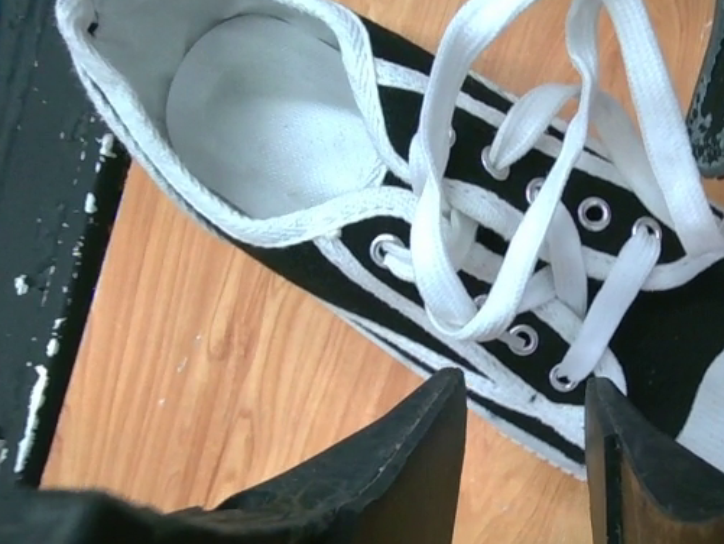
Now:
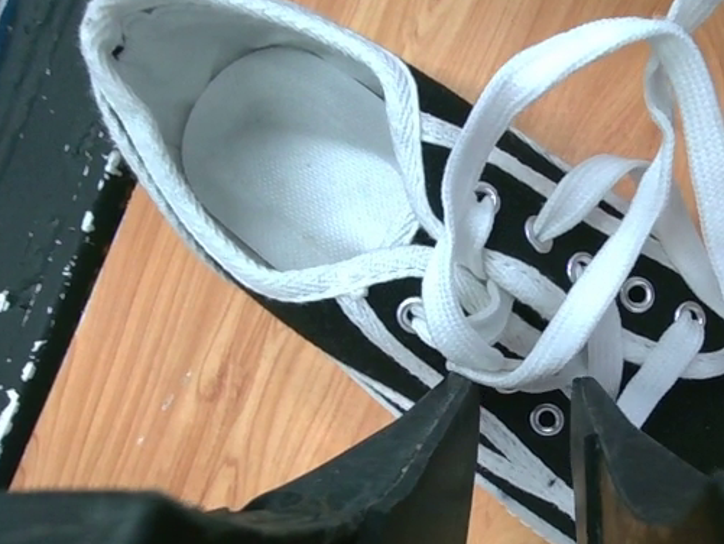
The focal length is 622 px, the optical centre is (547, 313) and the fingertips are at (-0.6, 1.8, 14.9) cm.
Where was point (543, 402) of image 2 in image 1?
[517, 323]
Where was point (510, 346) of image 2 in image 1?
[477, 274]
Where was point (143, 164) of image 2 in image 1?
[129, 132]
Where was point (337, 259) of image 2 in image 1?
[312, 205]
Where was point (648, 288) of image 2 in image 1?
[604, 207]
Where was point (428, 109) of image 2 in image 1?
[381, 54]
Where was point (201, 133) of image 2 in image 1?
[183, 104]
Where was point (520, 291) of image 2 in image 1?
[482, 215]
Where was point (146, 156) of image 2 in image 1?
[131, 124]
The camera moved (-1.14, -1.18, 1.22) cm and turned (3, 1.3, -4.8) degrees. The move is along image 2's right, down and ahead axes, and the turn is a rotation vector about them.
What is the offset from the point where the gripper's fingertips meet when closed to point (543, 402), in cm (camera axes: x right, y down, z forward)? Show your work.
Match in image 1: (517, 323)
Lens distortion: small
Corrected for the turn = (517, 323) rotated by (-3, -1.3, 4.8) degrees = (501, 352)
Disparity in y = 352 - 402 = -50 px
Pixels from centre = 352 - 313 = 39 px
Depth = (focal length * move down - pixels from centre * move ahead) / disparity = (622 * (-1.18) - 39 * 1.22) / (-50) = (-733.96 - 47.58) / (-50) = -781.54 / (-50) = 15.6 cm
Right of the camera = (x - centre x) * depth / focal length = (543 - 547) * 15.6 / 622 = -0.1 cm
Down from the camera = (y - centre y) * depth / focal length = (402 - 313) * 15.6 / 622 = 2.2 cm
Offset = (right, down, depth) - fingertips = (-0.1, 2.2, 15.6) - (-0.6, 1.8, 14.9) = (0.5, 0.4, 0.7) cm
If I closed now, would that point be between the fingertips? yes
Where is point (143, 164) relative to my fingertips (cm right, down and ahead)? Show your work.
Match in image 1: (129, 132)
Lens distortion: small
Corrected for the turn = (129, 132) rotated by (-3, -1.3, 4.8) degrees = (130, 130)
Disparity in y = 130 - 164 = -34 px
Pixels from centre = 130 - 313 = -183 px
Depth = (focal length * move down - pixels from centre * move ahead) / disparity = (622 * (-1.18) - (-183) * 1.22) / (-34) = (-733.96 - (-223.26)) / (-34) = -510.7 / (-34) = 15.0 cm
Right of the camera = (x - centre x) * depth / focal length = (143 - 547) * 15.0 / 622 = -9.7 cm
Down from the camera = (y - centre y) * depth / focal length = (164 - 313) * 15.0 / 622 = -3.6 cm
Offset = (right, down, depth) - fingertips = (-9.7, -3.6, 15.0) - (-0.6, 1.8, 14.9) = (-9.1, -5.4, 0.1) cm
If I closed now, would that point be between the fingertips? no
